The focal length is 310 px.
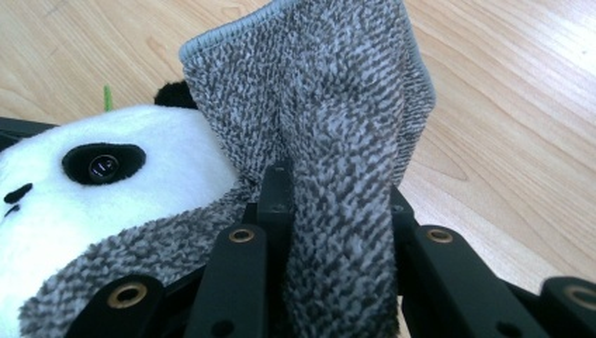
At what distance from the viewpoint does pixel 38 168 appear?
10.7 cm

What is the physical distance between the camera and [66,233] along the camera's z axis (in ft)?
0.282

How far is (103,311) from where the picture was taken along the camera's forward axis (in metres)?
0.053

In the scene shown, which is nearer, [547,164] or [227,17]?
[547,164]

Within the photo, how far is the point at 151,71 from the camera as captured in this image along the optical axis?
0.751 ft

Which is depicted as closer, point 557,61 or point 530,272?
point 530,272

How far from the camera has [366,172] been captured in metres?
0.074

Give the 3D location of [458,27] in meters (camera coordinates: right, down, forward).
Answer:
(0.110, -0.096, 0.207)

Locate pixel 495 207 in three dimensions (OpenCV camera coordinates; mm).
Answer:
(115, 23, 176)

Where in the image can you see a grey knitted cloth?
(331, 120)

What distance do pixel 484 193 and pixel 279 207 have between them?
0.500 ft

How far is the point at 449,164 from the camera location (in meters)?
0.185

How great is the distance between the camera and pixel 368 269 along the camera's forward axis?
0.066m

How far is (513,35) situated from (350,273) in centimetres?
21.8

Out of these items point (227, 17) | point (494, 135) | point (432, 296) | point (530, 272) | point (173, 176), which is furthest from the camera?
point (227, 17)

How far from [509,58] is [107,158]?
23.5 centimetres

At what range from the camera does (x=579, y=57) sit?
19.2 cm
